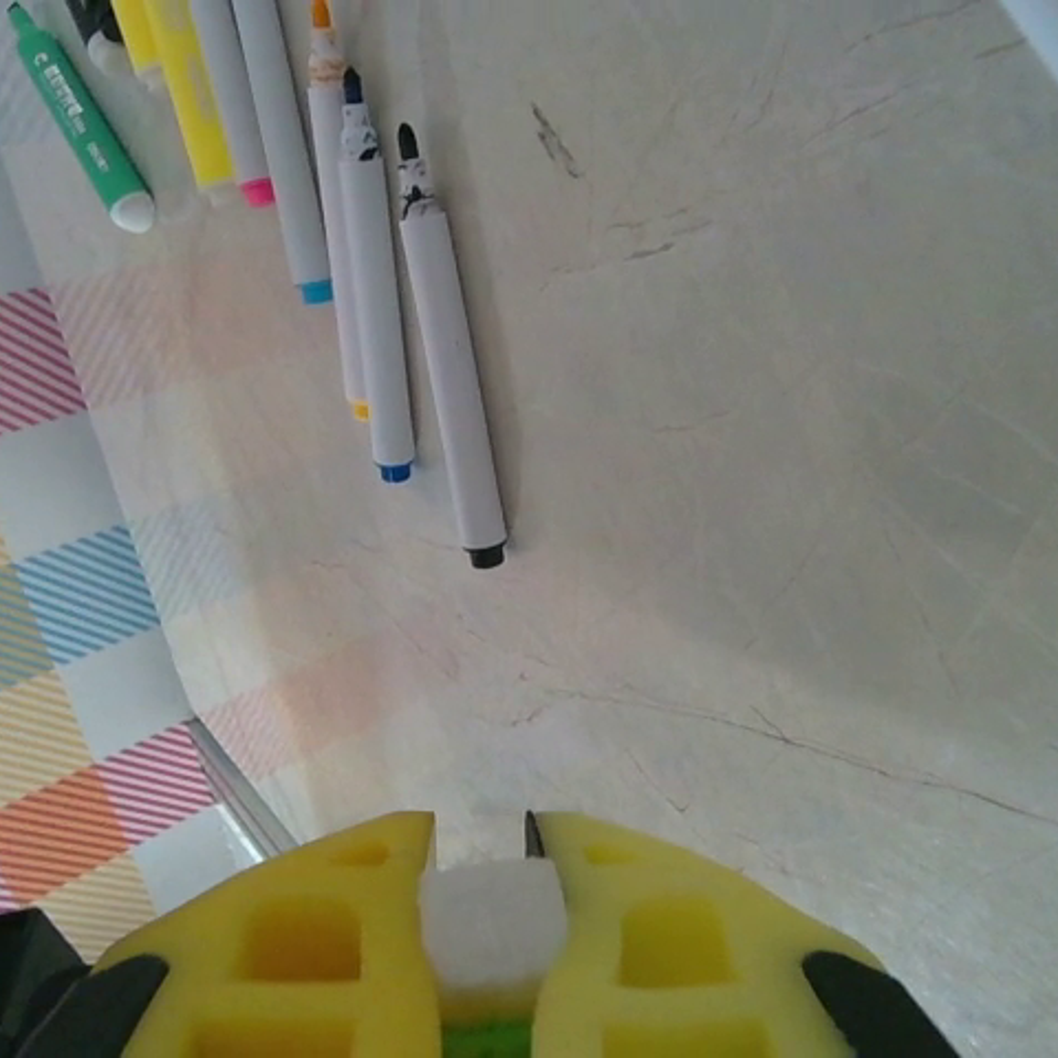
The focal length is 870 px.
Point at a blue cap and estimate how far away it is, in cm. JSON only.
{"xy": [318, 292], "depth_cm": 20.7}
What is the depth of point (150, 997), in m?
0.06
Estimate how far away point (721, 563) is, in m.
0.14
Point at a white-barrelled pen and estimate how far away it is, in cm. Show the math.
Position in the image: (426, 236)
Endpoints: (405, 126), (490, 567)
Apparent span = √((490 − 405)² + (567 − 126)²) = 449 px
True span ≈ 8.9 cm
Depth = focal length × true span / apparent span = 870 × 8.9 / 449 = 17.2 cm
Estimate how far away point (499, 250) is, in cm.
15.6
